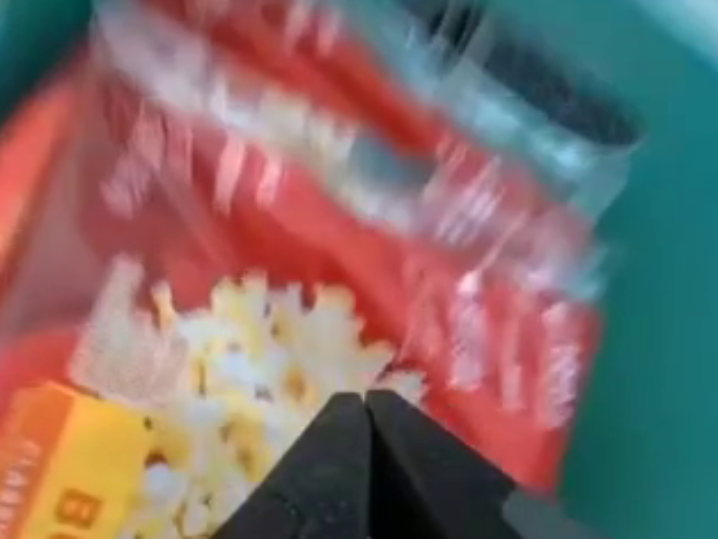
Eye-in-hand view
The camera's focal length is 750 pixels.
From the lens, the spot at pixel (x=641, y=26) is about 0.131 m away.
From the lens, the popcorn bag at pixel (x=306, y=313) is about 0.114 m away.
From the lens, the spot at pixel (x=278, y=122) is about 0.119 m away.
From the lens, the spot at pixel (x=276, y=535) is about 0.063 m away.
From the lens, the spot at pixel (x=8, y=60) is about 0.121 m away.
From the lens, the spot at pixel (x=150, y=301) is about 0.105 m away.
